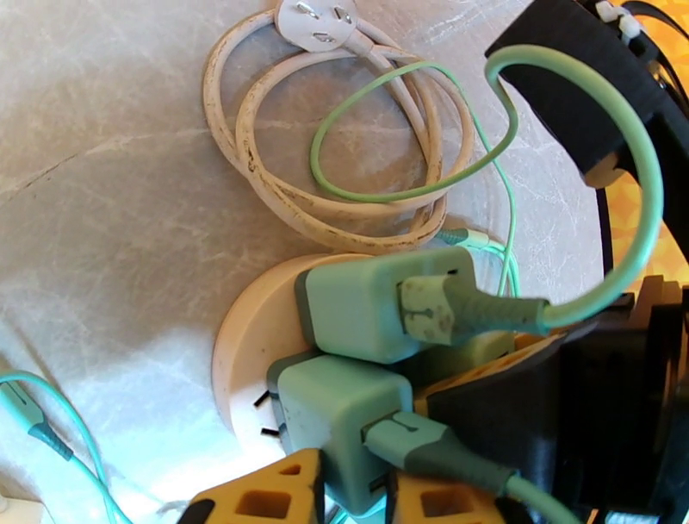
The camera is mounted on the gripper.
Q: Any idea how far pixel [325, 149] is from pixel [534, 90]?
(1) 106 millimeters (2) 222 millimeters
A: 1
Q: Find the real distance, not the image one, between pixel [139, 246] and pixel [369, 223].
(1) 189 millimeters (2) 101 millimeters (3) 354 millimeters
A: 2
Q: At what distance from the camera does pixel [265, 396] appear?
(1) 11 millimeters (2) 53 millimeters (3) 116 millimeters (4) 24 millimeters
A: 3
